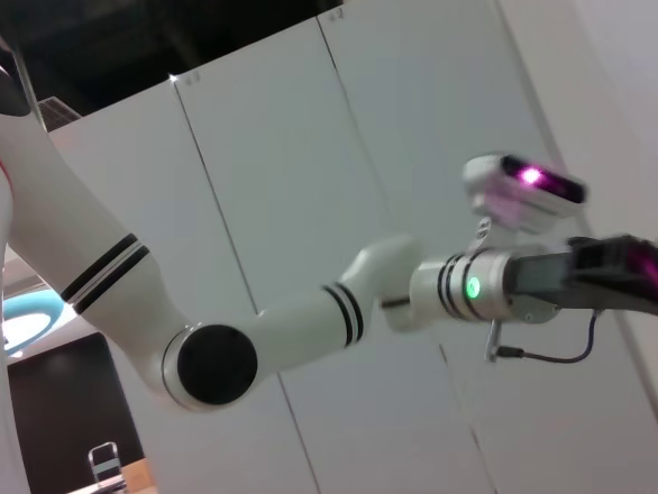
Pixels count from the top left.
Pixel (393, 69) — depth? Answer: That's 177 centimetres.
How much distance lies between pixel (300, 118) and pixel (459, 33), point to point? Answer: It's about 46 centimetres.
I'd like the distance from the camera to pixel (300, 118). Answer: 180 centimetres.
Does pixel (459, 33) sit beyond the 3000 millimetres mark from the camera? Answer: No.
